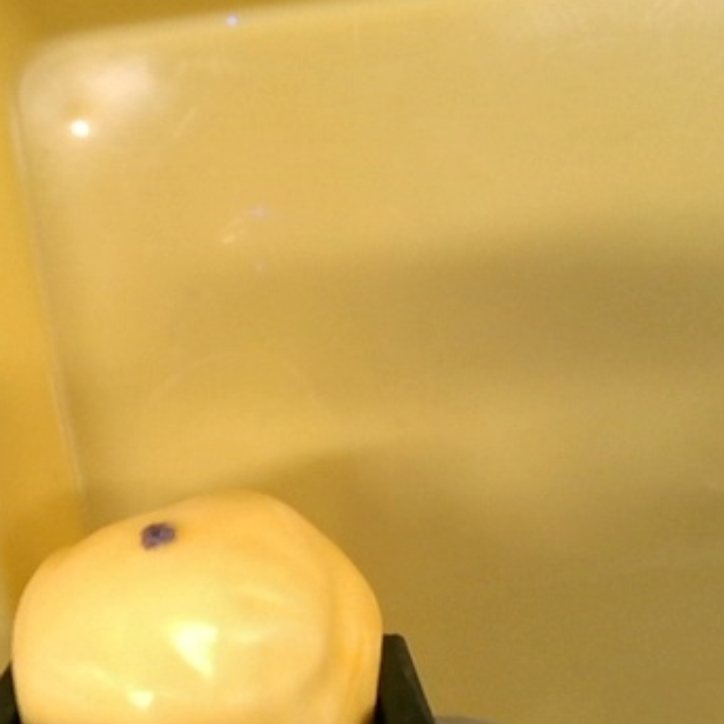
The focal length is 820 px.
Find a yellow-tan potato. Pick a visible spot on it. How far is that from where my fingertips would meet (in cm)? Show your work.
Where the fingertips would meet: at (216, 711), depth ≈ 16.4 cm
Yellow-tan potato: at (196, 678), depth ≈ 12.0 cm
Forward = object depth - fingertip depth = 12.0 - 16.4 = -4.4 cm
Right of the fingertips ≈ 0.0 cm
Down from the fingertips ≈ -2.2 cm
Straight-line distance = √(forward² + right² + down²) = √((-4.4)² + 0.0² + (-2.2)²) = 4.9 cm
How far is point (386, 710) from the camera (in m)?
0.130
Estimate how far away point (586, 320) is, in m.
0.171
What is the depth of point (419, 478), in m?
0.181
